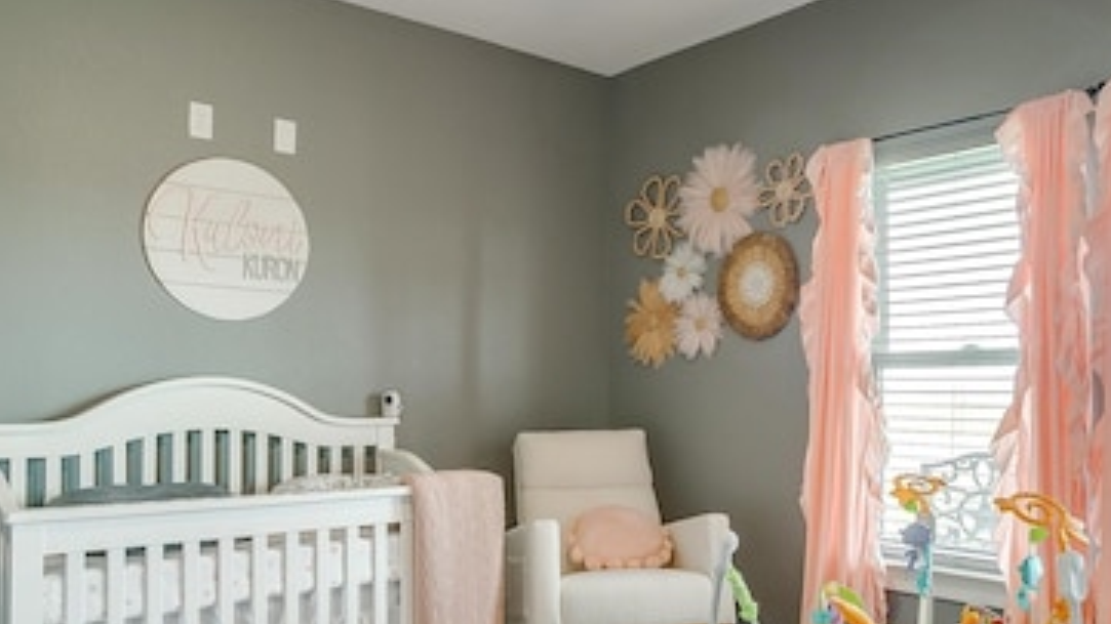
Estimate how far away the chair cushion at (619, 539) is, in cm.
358.8
